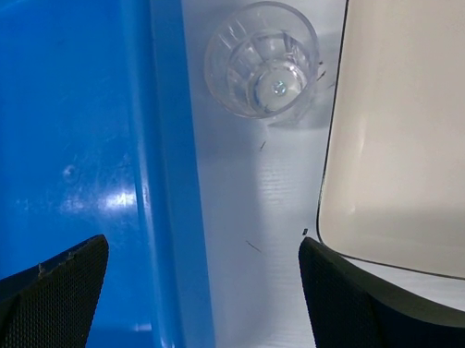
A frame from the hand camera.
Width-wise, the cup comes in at 0.09 meters.
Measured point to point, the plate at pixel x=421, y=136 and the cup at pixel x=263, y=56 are 0.15 meters apart.
